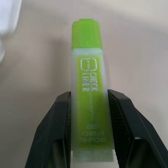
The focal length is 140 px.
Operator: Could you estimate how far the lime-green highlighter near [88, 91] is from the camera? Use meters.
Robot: 0.084 m
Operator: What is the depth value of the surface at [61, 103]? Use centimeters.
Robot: 7.1 cm
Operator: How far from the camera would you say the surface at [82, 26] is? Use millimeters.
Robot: 110 mm
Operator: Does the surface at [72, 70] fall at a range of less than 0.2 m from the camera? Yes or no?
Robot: Yes
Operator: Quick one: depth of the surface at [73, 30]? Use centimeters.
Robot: 11.0 cm
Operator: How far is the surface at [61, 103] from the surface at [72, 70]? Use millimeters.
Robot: 30 mm
